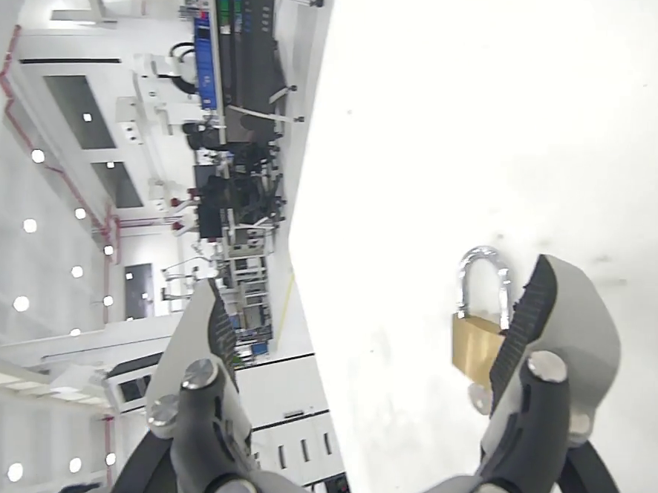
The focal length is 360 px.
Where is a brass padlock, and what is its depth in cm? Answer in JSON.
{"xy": [476, 338], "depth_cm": 19.2}
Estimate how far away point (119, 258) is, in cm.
530.3
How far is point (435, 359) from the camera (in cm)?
25.5
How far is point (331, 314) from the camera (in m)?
0.486
